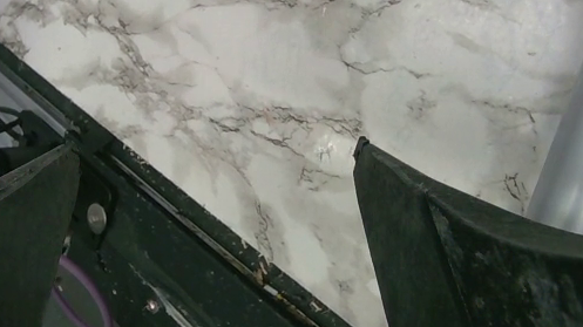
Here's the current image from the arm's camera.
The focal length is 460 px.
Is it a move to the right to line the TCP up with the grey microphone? Yes.
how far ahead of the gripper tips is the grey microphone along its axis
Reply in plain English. 7 mm or so.
